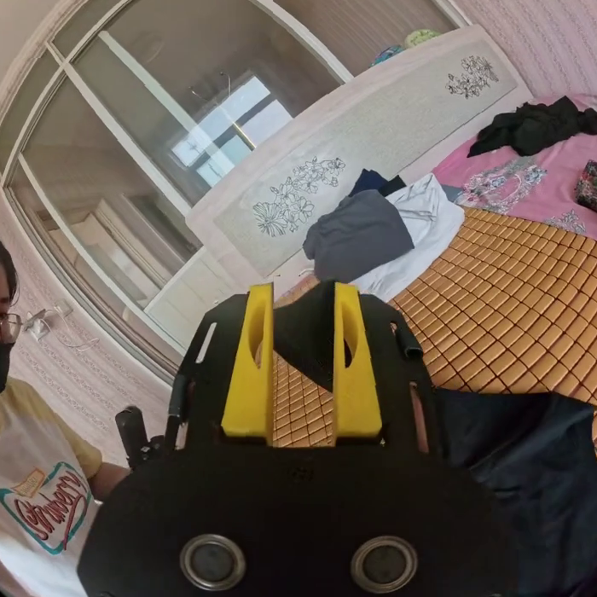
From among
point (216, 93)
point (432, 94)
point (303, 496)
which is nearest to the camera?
point (303, 496)

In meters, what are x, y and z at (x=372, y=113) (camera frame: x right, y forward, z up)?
(0.294, 0.752, 0.728)

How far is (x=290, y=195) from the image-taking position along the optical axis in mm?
846

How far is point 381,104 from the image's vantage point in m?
0.738

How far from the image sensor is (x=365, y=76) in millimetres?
698

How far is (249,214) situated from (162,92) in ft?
3.068

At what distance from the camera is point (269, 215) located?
868 millimetres

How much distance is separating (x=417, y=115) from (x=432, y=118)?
0.076m

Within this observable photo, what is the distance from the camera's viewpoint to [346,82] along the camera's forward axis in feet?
2.330

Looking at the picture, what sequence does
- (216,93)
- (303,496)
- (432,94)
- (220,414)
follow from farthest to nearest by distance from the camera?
(216,93) → (432,94) → (220,414) → (303,496)

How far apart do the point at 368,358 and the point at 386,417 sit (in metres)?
0.021

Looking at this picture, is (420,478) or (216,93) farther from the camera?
(216,93)

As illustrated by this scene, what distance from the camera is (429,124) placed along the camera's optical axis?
2.476ft

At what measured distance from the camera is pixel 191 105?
0.905 m

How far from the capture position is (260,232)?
88.8 cm

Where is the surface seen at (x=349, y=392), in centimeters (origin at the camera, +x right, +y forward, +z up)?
(1.5, 6.8, -2.8)

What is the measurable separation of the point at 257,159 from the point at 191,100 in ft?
2.072

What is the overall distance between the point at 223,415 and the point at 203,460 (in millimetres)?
16

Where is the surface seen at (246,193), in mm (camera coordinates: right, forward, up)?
(-198, 844, 398)

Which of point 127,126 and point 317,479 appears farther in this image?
point 127,126

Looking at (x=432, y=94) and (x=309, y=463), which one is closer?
(x=309, y=463)

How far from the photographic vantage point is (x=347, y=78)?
0.710 metres

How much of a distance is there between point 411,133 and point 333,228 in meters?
0.698
